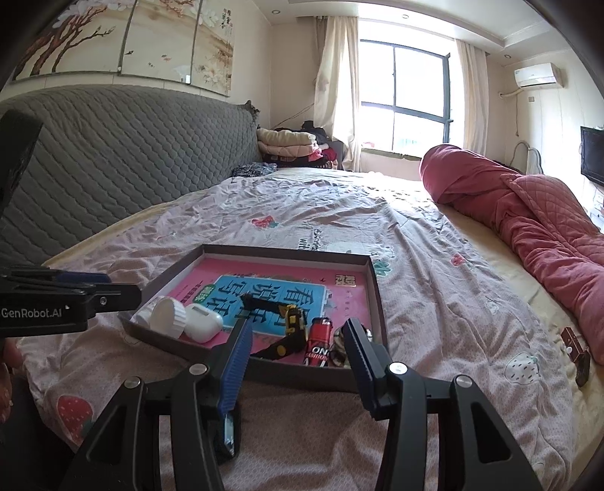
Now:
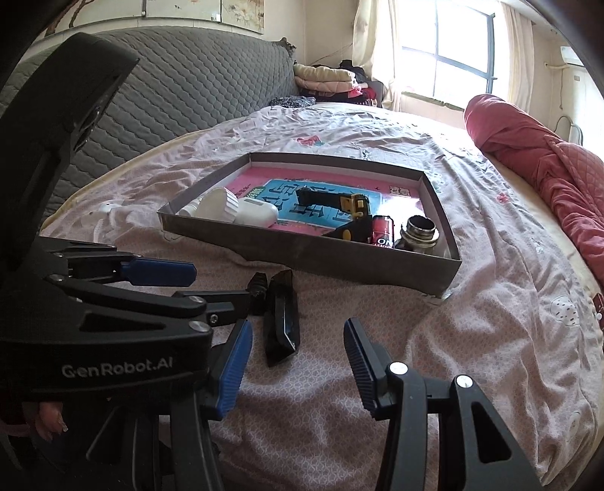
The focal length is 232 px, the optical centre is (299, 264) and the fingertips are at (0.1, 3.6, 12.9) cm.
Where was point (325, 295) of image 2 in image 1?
[265, 402]
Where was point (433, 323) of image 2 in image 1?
[361, 426]
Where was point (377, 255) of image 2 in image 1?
[306, 372]
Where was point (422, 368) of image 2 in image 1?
[349, 465]
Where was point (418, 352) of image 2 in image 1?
[347, 451]
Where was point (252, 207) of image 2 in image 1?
[198, 318]
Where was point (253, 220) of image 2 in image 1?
[198, 332]
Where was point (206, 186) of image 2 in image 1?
[161, 284]
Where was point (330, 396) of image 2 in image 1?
[266, 489]
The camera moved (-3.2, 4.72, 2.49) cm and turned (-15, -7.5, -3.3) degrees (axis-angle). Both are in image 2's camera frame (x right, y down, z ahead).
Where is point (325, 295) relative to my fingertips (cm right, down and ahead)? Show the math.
In image 1: (265, 402)
Lens distortion: too large to triangulate
Estimated depth ≈ 18.1 cm
Right of the camera = (x - centre x) * depth / focal length = (325 - 299) * 18.1 / 232 = 2.0 cm
Down from the camera = (y - centre y) * depth / focal length = (295 - 264) * 18.1 / 232 = 2.4 cm
From the fingertips = (right, down, depth) - fingertips = (2.0, 2.4, 18.1) - (0.1, 3.6, 12.9) = (1.9, -1.2, 5.2) cm
Between the fingers? no
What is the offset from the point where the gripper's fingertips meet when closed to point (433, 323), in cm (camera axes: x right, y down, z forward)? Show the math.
In image 1: (361, 426)
Lens distortion: too large to triangulate
Estimated depth ≈ 14.1 cm
Right of the camera ≈ 9.5 cm
Down from the camera ≈ 4.2 cm
From the fingertips = (right, down, depth) - fingertips = (9.5, 4.2, 14.1) - (0.1, 3.6, 12.9) = (9.4, 0.6, 1.2) cm
Between the fingers? no
